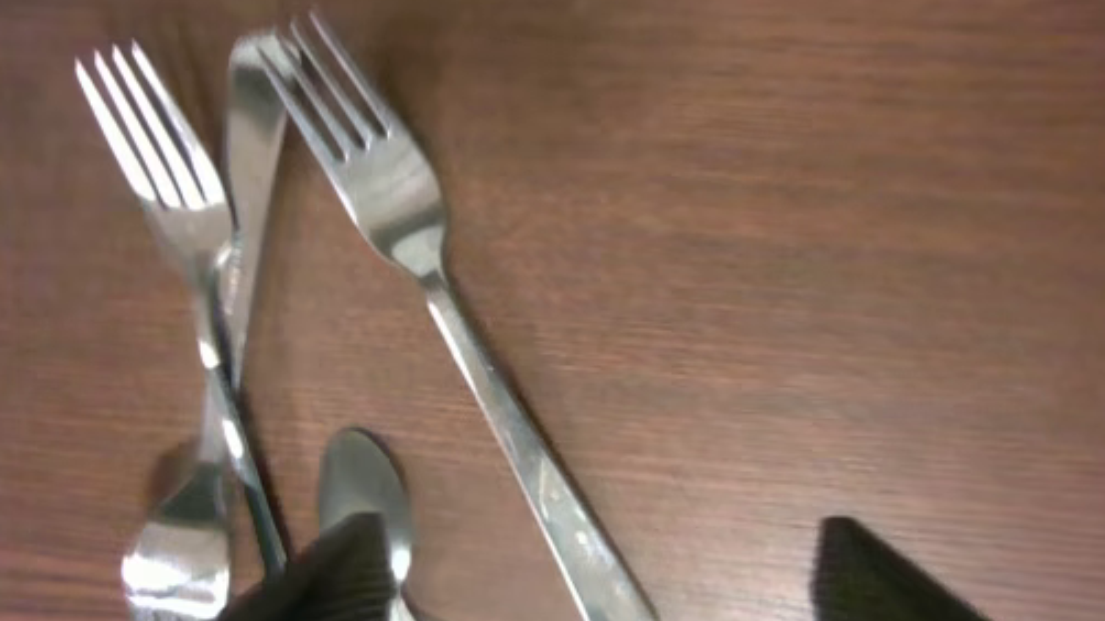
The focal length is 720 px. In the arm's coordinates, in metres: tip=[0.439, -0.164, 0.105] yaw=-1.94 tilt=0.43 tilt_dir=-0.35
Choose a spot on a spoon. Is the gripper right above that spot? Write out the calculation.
Spoon: pixel (359, 481)
Where the gripper would land: (600, 415)
Gap right in the picture ≈ -0.068 m
Gap up in the picture ≈ -0.020 m
Picture right, in the arm's axes = (cos(yaw), sin(yaw)) = (cos(-1.94), sin(-1.94)) = (-0.361, -0.933)
Picture up, in the arm's axes = (-sin(yaw), cos(yaw)) = (0.933, -0.361)
Move = gap right × picture right + gap up × picture up = -0.068 × (-0.361, -0.933) + (-0.020) × (0.933, -0.361) = (0.006, 0.071) m
Target = tip + move = (0.439, -0.164) + (0.006, 0.071) = (0.445, -0.093) m
Length of the move = √(0.006² + 0.071²) = 0.071 m
Lined up (within 0.02 m)? 0.071 ≥ 0.02, so no
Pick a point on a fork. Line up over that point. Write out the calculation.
Fork: pixel (359, 137)
Where the gripper would land: (600, 415)
Gap right in the picture ≈ -0.067 m
Gap up in the picture ≈ 0.077 m
Picture right, in the arm's axes = (cos(yaw), sin(yaw)) = (cos(-1.94), sin(-1.94)) = (-0.361, -0.933)
Picture up, in the arm's axes = (-sin(yaw), cos(yaw)) = (0.933, -0.361)
Move = gap right × picture right + gap up × picture up = -0.067 × (-0.361, -0.933) + 0.077 × (0.933, -0.361) = (0.096, 0.035) m
Target = tip + move = (0.439, -0.164) + (0.096, 0.035) = (0.535, -0.129) m
Length of the move = √(0.096² + 0.035²) = 0.102 m
Already lined up (within 0.02 m)? 0.102 ≥ 0.02, so no
